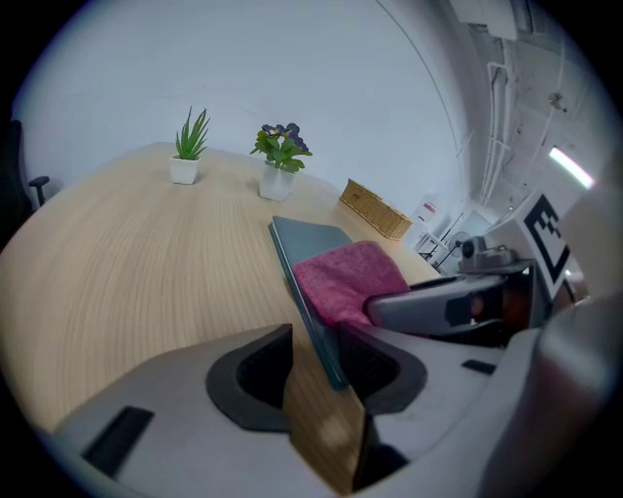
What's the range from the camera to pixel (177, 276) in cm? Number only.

10.1

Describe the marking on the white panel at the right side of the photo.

A black-and-white square fiducial pattern

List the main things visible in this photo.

A wooden table holds two potted plants, a wicker basket, a flat grey-green object and a pink cloth, with gripper jaws in the foreground.

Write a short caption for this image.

A gripper reaches over a wooden table toward a pink cloth, with potted plants nearby.

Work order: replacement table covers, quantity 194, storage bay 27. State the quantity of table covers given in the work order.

The work order lists a quantity of 194 table covers.

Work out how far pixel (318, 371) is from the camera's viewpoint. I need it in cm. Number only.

9.4

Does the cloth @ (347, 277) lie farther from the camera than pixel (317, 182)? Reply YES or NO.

NO.

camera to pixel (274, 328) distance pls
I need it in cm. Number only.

9.1

